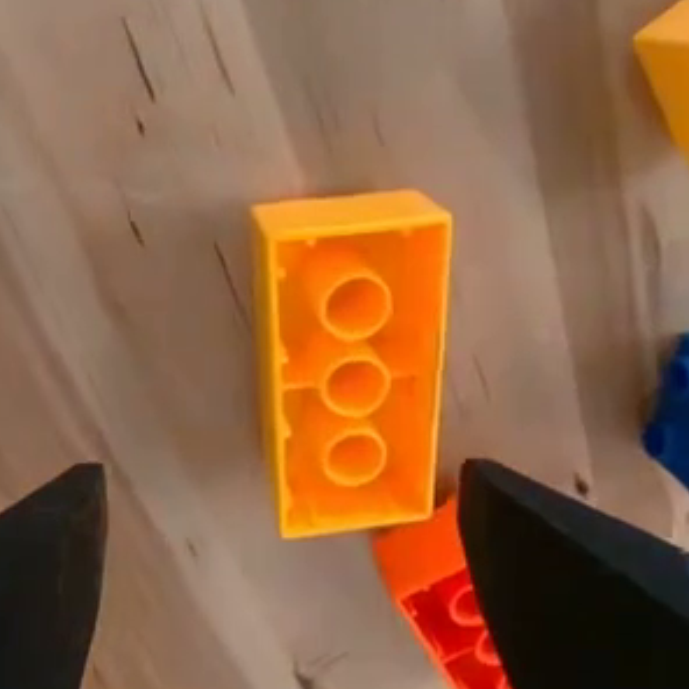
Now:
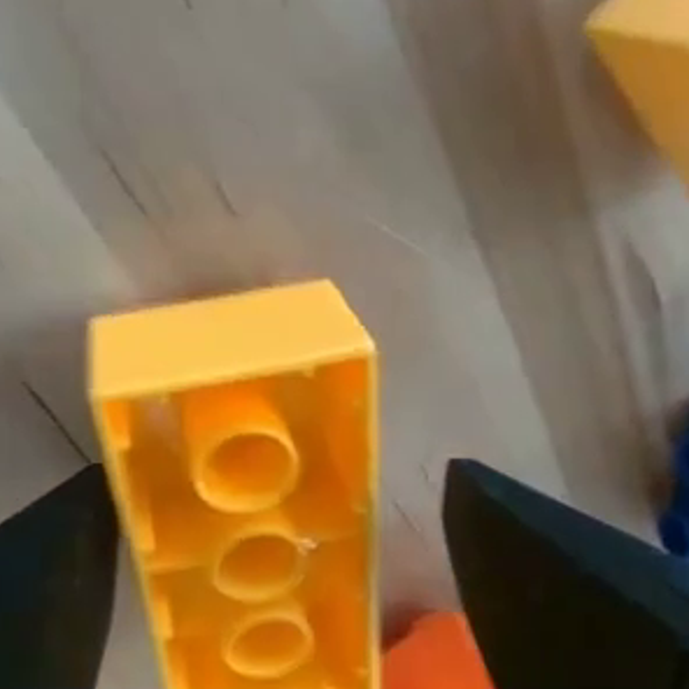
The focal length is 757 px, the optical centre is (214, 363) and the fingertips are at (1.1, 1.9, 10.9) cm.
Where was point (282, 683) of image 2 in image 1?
[359, 492]
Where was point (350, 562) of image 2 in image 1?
[420, 395]
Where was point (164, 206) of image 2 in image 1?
[336, 128]
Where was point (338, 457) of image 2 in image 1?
[419, 306]
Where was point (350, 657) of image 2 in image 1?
[412, 475]
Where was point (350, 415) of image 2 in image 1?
[431, 271]
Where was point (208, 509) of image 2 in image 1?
[327, 334]
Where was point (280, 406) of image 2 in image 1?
[384, 260]
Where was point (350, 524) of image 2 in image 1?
[422, 364]
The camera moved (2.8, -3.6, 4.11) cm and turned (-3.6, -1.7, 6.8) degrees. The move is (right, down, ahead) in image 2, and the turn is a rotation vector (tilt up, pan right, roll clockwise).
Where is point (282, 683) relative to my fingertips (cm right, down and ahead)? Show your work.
In image 1: (359, 492)
Lens distortion: small
Corrected for the turn = (359, 492) rotated by (3.6, 1.7, -6.8) degrees = (393, 425)
Shift in y = 425 − 683 = -258 px
Pixels from centre = 425 − 363 = 62 px
Depth = (focal length × move down − pixels from centre × move ahead) ÷ shift = (757 × (-3.6) − 62 × 4.11) ÷ (-258) = (-2725.2 − 254.82) ÷ (-258) = -2980.02 ÷ (-258) = 11.6 cm
Right of the camera = (x − centre x) × depth ÷ focal length = (282 − 214) × 11.6 ÷ 757 = 1.0 cm
Down from the camera = (y − centre y) × depth ÷ focal length = (683 − 363) × 11.6 ÷ 757 = 4.9 cm
Offset = (right, down, depth) − fingertips = (1.0, 4.9, 11.6) − (1.1, 1.9, 10.9) = (-0.1, 3.0, 0.7) cm
Between the fingers? no
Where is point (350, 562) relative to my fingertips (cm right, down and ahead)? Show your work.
In image 1: (420, 395)
Lens distortion: small
Corrected for the turn = (420, 395) rotated by (3.6, 1.7, -6.8) degrees = (444, 321)
Shift in y = 321 − 562 = -241 px
Pixels from centre = 321 − 363 = -42 px
Depth = (focal length × move down − pixels from centre × move ahead) ÷ shift = (757 × (-3.6) − (-42) × 4.11) ÷ (-241) = (-2725.2 − (-172.62)) ÷ (-241) = -2552.58 ÷ (-241) = 10.6 cm
Right of the camera = (x − centre x) × depth ÷ focal length = (350 − 214) × 10.6 ÷ 757 = 1.9 cm
Down from the camera = (y − centre y) × depth ÷ focal length = (562 − 363) × 10.6 ÷ 757 = 2.8 cm
Offset = (right, down, depth) − fingertips = (1.9, 2.8, 10.6) − (1.1, 1.9, 10.9) = (0.8, 0.9, -0.3) cm
Between the fingers? yes
